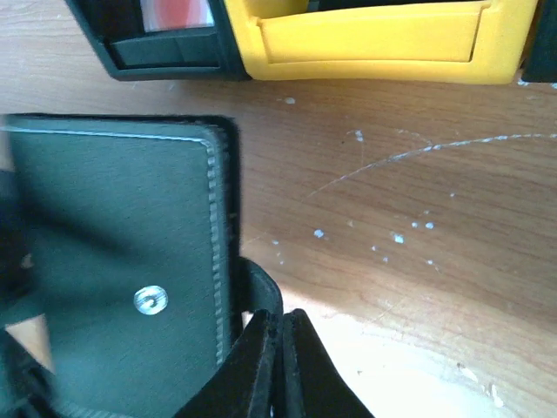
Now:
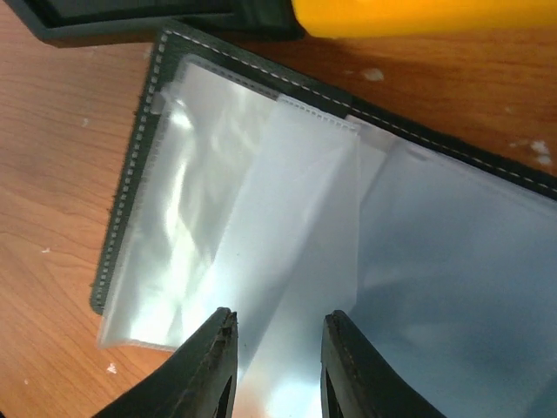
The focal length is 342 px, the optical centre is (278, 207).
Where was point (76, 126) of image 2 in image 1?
hidden
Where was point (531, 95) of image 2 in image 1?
[355, 110]
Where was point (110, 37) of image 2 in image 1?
[154, 76]
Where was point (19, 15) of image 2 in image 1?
[104, 63]
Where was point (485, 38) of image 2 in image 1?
[337, 84]
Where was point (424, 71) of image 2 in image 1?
[312, 99]
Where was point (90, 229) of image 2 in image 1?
hidden
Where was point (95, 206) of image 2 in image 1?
hidden
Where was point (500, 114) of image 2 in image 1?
[343, 118]
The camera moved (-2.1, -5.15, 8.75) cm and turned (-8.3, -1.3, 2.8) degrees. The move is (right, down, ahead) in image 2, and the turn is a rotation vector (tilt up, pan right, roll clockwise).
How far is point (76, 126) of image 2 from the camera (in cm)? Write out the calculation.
Match in image 1: hidden, so can't triangulate
Depth ≈ 18.0 cm
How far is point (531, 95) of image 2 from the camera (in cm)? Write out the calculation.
Match in image 1: (355, 110)
Lens distortion: small
With the camera's turn undone = (355, 110) rotated by (8.3, 1.3, -2.8) degrees = (361, 49)
Shift in x = 361 - 531 = -170 px
Pixels from centre = 361 - 278 = 83 px
Depth = (focal length * move right - pixels from centre * move ahead) / shift = (342 * (-2.1) - 83 * 8.75) / (-170) = (-718.2 - 726.25) / (-170) = -1444.45 / (-170) = 8.5 cm
